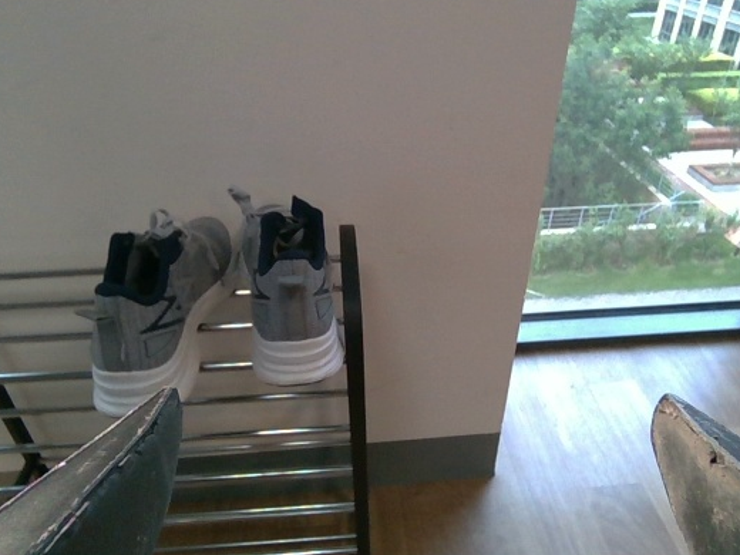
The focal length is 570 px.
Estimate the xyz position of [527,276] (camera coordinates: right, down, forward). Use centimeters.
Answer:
(20.9, -0.1, 75.3)

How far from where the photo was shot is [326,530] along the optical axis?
3.047 ft

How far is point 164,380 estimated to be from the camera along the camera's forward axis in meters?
0.494

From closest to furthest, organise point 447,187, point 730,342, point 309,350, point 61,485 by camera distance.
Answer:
point 61,485 → point 309,350 → point 447,187 → point 730,342

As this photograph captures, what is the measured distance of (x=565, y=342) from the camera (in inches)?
51.65

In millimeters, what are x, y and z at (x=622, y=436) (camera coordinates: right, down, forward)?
(489, 307, 1087)

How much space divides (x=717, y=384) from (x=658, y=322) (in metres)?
0.194

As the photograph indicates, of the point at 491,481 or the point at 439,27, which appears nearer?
the point at 439,27

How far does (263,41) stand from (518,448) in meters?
0.844

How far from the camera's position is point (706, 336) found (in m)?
1.322

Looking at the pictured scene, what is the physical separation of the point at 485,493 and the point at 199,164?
28.74 inches

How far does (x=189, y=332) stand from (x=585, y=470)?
0.803 m

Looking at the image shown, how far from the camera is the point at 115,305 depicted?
17.73 inches

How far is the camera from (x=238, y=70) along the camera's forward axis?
0.572 m

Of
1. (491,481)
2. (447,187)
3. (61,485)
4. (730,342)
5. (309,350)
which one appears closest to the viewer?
(61,485)

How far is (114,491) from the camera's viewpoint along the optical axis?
0.076 m

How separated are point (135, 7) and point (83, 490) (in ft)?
1.874

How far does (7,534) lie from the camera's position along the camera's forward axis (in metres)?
0.064

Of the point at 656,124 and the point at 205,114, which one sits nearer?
the point at 205,114

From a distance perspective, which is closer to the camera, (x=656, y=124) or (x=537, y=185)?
(x=537, y=185)

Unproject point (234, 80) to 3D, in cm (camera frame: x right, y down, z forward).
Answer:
(-13.8, -20.1, 57.8)

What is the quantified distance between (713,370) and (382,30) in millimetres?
1104

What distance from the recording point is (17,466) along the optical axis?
0.849 meters
